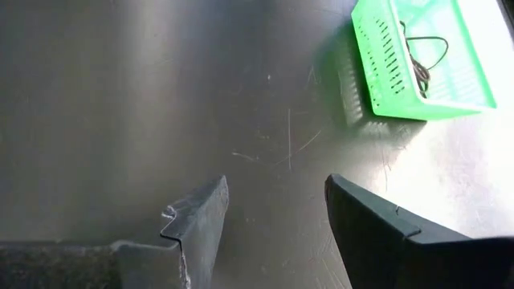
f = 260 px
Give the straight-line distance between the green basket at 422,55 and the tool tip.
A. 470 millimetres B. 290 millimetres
B
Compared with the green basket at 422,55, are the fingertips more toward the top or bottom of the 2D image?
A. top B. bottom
B
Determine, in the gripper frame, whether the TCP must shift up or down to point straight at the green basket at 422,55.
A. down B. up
B
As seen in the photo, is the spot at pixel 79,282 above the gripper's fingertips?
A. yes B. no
B
